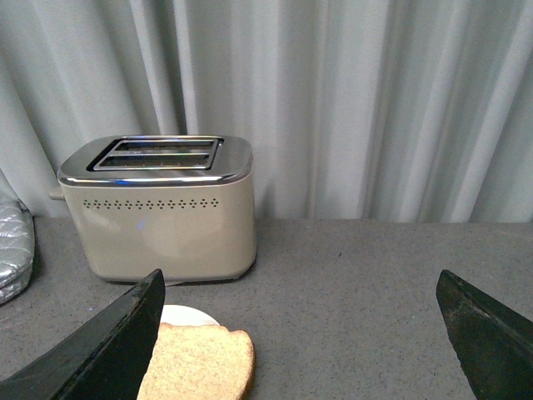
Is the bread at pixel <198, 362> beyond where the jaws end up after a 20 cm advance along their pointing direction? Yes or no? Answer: no
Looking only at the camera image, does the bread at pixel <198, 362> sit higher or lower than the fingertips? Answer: lower
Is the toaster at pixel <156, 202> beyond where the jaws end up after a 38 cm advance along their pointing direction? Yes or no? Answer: no
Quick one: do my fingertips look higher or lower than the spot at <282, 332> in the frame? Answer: higher
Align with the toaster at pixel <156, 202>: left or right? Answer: left
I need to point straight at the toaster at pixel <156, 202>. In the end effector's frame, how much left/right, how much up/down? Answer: left 14.5 cm, then down 13.2 cm
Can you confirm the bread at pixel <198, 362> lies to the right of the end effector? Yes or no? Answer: no
